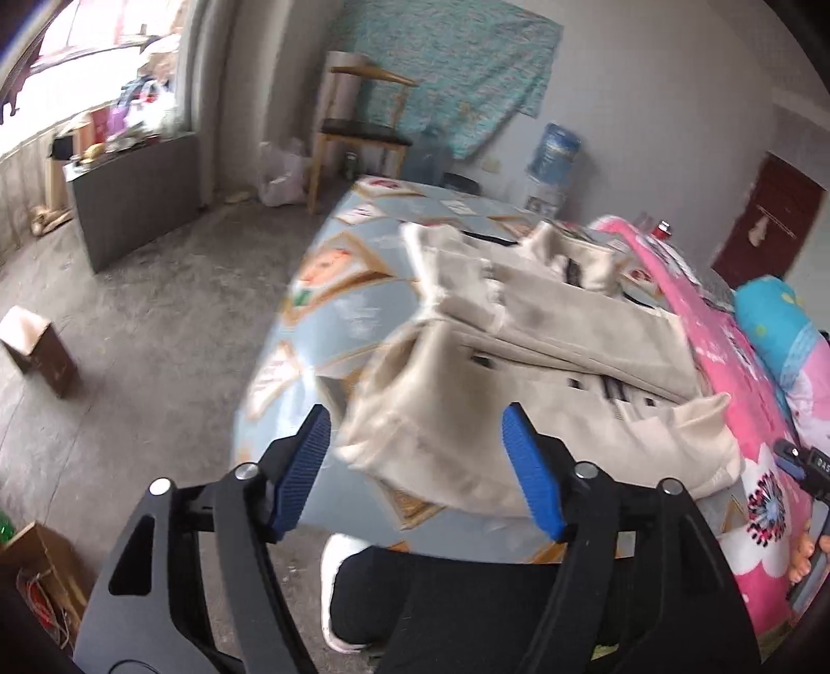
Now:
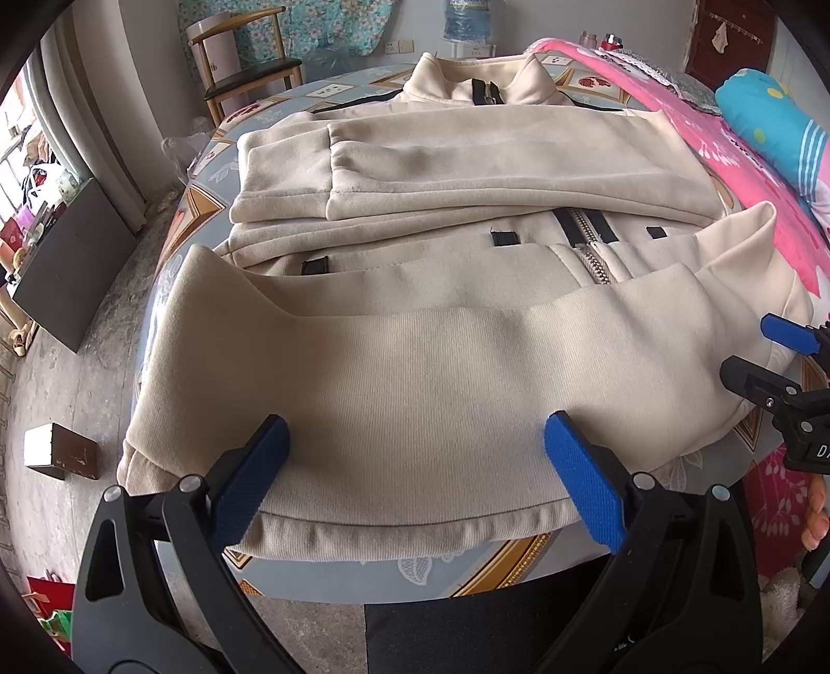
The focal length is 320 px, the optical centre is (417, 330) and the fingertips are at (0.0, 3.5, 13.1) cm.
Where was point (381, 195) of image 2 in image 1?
[524, 335]
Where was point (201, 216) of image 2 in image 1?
[374, 273]
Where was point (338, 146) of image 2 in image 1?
[496, 284]
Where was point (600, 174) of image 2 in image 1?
[629, 358]
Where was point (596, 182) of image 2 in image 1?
[625, 364]
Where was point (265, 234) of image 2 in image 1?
[460, 327]
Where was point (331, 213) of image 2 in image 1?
[496, 333]
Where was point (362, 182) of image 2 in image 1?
[517, 322]
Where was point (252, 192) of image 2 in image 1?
[446, 290]
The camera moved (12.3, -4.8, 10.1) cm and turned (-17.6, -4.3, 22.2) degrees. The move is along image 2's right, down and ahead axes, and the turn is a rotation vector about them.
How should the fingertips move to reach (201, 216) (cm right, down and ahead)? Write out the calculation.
Same point in image 1: (374, 273)
Lens distortion: too large to triangulate
Depth ≈ 21.3 cm
Right of the camera ≈ -18.4 cm
Down from the camera ≈ -9.7 cm
From the fingertips = (right, down, depth) - fingertips = (-18.4, -9.7, 21.3) - (0.0, 3.5, 13.1) = (-18.4, -13.2, 8.2) cm
If I closed now, would that point be between the fingertips? no
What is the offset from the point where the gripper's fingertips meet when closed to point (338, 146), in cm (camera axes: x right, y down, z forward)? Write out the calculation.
Same point in image 1: (496, 284)
Lens distortion: too large to triangulate
Depth ≈ 19.9 cm
Right of the camera ≈ -5.7 cm
Down from the camera ≈ -13.3 cm
From the fingertips = (right, down, depth) - fingertips = (-5.7, -13.3, 19.9) - (0.0, 3.5, 13.1) = (-5.7, -16.8, 6.8) cm
If I closed now, would that point be between the fingertips? no
